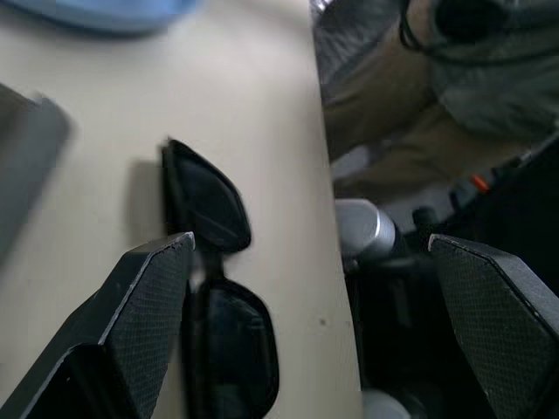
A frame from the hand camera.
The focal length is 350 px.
- what is distance of point <298, 178> to the camera
Report lengths in centimetres.
- about 24.8 centimeters
- Give me the depth of point <137, 181>. Report lengths in centimetres.
- about 17.2 centimeters
- Tell me the distance from the camera to point <203, 344>. Report lengths in centimetres.
- about 14.2 centimeters
- How much distance separates the camera from point <199, 371>? Report lengths in centimetres.
- about 13.7 centimeters
